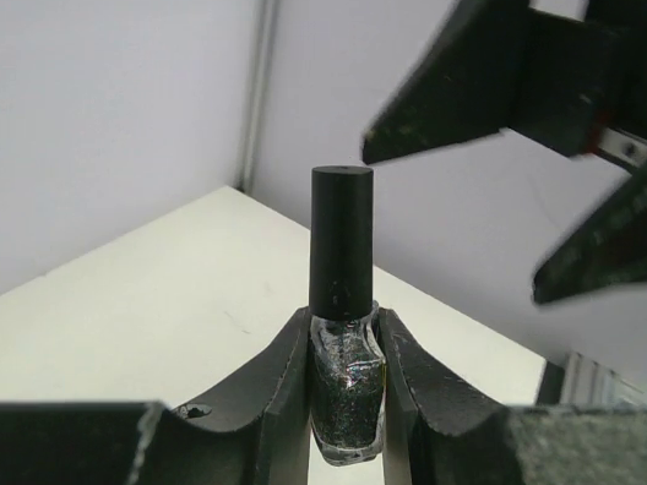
More than 1500 mm between the camera and the surface at 351,50?
A. No
B. Yes
A.
Of the surface at 217,54 and the surface at 352,358, which lies nearer to the camera?
A. the surface at 352,358
B. the surface at 217,54
A.
I'm wondering how far the surface at 284,174 is from the surface at 351,50.
A. 514 mm
B. 285 mm
B.
